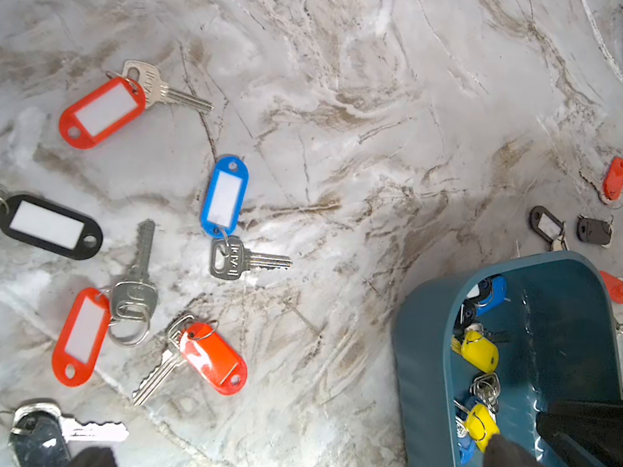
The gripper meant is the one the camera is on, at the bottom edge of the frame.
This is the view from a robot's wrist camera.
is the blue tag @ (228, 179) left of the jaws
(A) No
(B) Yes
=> (B) Yes
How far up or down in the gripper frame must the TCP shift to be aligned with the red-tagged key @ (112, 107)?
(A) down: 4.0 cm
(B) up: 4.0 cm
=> (B) up: 4.0 cm
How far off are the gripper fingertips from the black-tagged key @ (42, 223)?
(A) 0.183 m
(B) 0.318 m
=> (A) 0.183 m
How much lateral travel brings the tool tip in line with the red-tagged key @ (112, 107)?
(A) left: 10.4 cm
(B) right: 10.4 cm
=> (A) left: 10.4 cm
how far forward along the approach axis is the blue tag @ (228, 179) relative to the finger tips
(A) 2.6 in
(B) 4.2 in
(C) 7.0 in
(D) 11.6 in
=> (C) 7.0 in
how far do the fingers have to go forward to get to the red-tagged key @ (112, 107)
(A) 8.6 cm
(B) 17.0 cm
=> (B) 17.0 cm
